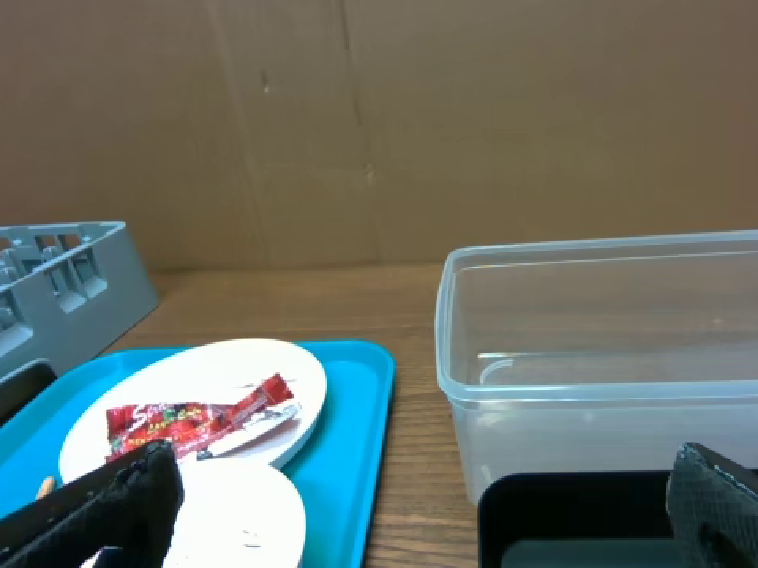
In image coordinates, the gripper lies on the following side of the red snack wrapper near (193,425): right.
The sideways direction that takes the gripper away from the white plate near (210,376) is right.
